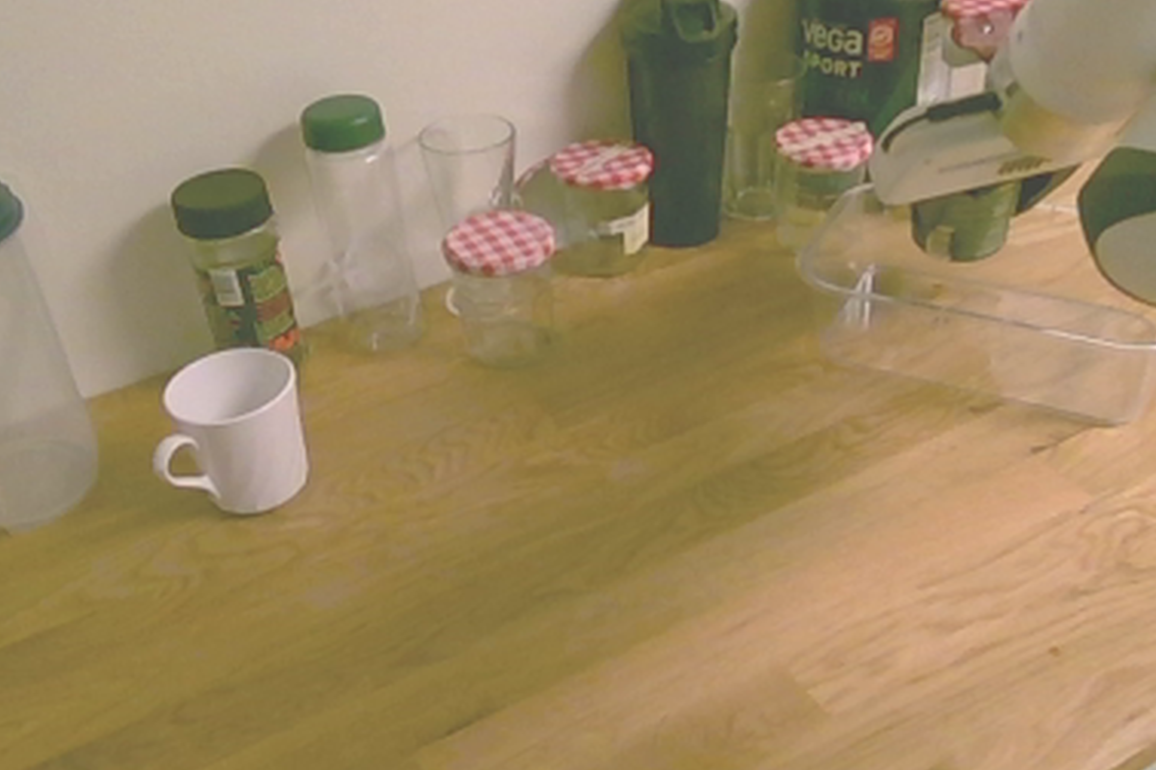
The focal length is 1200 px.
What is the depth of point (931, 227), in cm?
86.3
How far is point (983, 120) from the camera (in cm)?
72.4
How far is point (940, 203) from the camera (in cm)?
82.0
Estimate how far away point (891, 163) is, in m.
0.748
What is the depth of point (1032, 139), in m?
0.700
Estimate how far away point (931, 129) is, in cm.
72.0
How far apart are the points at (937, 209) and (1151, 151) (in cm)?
27.9
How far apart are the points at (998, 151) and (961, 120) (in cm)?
3.9
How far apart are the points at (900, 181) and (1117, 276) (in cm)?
19.0
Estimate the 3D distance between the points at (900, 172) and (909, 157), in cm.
1.3
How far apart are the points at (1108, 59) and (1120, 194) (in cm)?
9.3
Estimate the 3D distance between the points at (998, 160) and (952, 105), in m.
0.066
